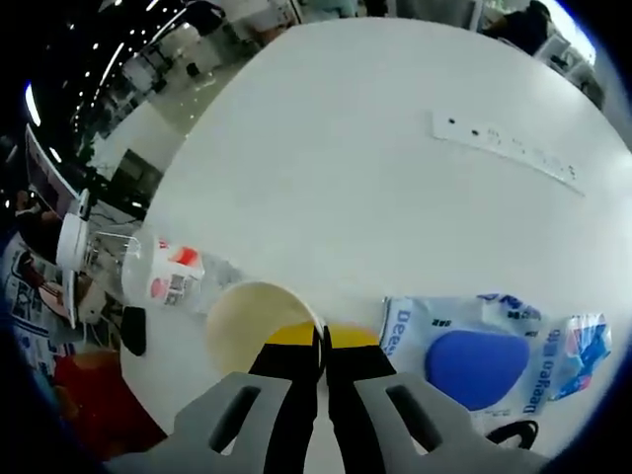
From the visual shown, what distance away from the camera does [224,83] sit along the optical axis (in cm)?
210.4

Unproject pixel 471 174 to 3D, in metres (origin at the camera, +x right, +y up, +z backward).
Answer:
(0.157, 0.062, -0.171)

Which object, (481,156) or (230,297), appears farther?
(481,156)

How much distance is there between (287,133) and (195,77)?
448.4 centimetres

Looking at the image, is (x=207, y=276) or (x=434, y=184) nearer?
(x=207, y=276)

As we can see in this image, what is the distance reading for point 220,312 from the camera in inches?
4.23

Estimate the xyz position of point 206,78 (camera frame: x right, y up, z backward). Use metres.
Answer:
(-1.938, 2.645, -2.442)

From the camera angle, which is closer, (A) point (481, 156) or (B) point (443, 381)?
(B) point (443, 381)

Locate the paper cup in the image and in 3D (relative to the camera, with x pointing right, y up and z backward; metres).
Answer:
(252, 320), at (-0.041, -0.053, -0.115)

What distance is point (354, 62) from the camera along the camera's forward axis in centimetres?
28.6

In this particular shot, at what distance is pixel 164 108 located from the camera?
254.6 cm

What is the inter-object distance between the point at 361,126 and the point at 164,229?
1.070 ft

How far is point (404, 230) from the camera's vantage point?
174mm

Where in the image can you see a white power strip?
(508, 145)

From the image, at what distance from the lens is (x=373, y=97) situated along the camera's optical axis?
0.239 meters

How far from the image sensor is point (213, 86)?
7.201 ft

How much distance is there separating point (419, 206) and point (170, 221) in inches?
13.38

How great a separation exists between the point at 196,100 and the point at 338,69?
10.307ft

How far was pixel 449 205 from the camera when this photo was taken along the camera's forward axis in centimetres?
16.9

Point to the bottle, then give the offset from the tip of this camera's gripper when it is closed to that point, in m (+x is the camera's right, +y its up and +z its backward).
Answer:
(148, 267), offset (-0.117, 0.035, 0.032)
